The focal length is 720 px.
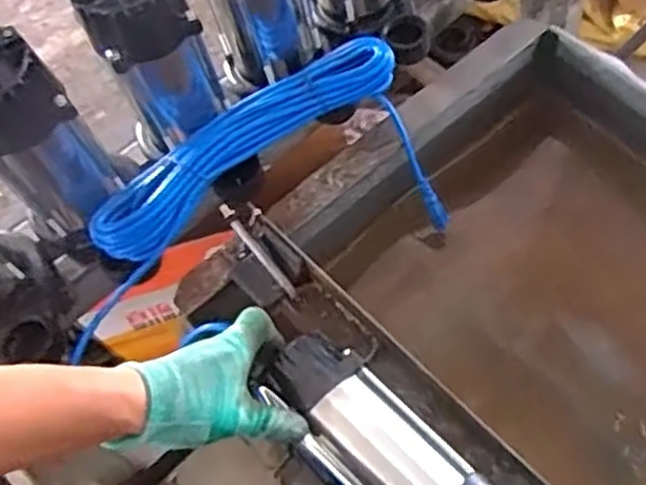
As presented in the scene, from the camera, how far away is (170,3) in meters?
0.643

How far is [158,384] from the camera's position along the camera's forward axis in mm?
514

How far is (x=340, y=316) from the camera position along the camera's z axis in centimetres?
70.2

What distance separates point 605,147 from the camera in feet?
3.034

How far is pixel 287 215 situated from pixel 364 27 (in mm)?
235

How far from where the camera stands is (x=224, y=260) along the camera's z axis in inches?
29.61

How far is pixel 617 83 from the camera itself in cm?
80.5

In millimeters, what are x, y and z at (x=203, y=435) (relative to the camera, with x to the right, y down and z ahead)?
(-80, 137, 524)

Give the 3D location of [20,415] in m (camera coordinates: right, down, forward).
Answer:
(-0.178, 0.106, 0.469)

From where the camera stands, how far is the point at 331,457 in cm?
55.9

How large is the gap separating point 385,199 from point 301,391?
31.7 cm

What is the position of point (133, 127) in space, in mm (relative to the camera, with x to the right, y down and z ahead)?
(-201, -126, 849)

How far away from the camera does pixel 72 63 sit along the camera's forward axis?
3.041ft

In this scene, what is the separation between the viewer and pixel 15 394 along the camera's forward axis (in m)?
0.472

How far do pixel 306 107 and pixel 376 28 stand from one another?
0.140 meters
